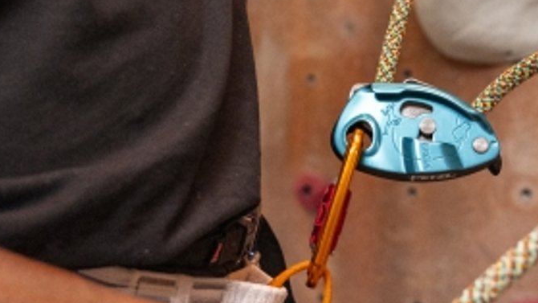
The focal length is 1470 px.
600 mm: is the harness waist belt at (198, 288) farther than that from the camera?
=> Yes.
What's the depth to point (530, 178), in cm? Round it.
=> Point (530, 178) sits about 162 cm away.
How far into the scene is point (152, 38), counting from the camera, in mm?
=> Estimated at 1107 mm.
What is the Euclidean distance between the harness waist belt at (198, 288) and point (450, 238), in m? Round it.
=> About 0.62 m apart.
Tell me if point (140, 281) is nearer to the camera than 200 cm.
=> Yes.
